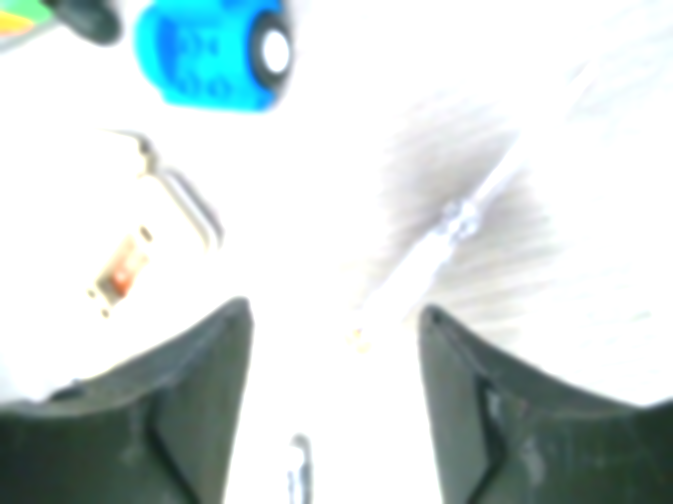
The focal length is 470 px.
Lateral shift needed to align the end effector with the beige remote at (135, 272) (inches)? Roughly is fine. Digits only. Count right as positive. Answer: -4
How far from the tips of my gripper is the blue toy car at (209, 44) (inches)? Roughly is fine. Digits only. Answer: 5
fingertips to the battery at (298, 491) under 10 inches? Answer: Yes
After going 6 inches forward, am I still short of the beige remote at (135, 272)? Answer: No
